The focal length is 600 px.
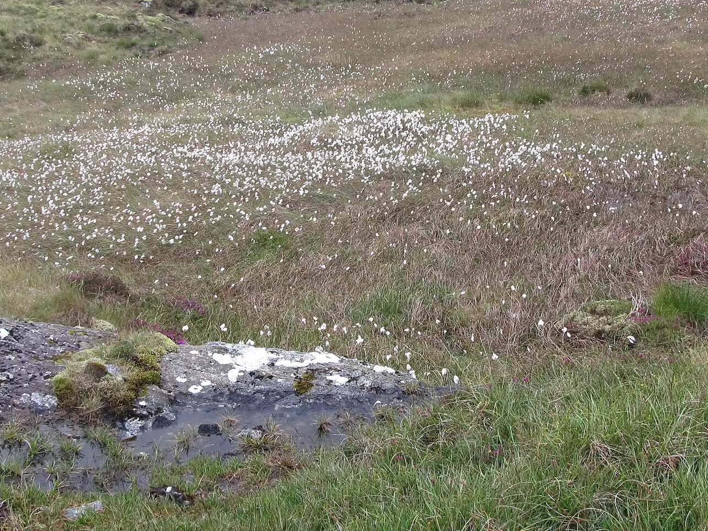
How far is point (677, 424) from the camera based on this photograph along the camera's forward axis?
3703mm

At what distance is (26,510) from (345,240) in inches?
275

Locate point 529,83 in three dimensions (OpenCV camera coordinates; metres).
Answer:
(5.72, -5.96, 19.36)

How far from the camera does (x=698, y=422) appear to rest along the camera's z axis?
3.76 m

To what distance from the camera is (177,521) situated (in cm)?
413

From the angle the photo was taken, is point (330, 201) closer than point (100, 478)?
No

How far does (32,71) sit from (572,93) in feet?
75.1

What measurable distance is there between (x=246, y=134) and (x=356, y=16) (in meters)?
19.3

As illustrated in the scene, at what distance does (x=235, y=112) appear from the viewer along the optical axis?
20139mm

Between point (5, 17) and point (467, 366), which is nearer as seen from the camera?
point (467, 366)

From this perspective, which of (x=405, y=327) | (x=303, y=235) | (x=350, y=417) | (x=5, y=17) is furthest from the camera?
(x=5, y=17)

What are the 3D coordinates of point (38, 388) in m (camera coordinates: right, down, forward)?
(-3.11, 1.21, 6.08)

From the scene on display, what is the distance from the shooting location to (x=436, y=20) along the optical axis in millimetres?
31111

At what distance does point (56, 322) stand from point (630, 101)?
15826 mm

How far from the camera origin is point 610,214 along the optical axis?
34.3ft

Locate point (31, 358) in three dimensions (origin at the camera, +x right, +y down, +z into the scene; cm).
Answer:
(-344, 98, 656)

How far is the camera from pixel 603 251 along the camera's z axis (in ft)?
30.5

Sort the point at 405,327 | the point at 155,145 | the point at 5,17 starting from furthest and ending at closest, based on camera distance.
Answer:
the point at 5,17
the point at 155,145
the point at 405,327

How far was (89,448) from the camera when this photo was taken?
5429mm

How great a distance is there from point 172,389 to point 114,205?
8.04 meters

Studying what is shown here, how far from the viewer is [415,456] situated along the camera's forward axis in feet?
14.9

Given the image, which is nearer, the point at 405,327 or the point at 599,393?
the point at 599,393

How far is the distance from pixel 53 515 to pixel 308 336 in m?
4.03
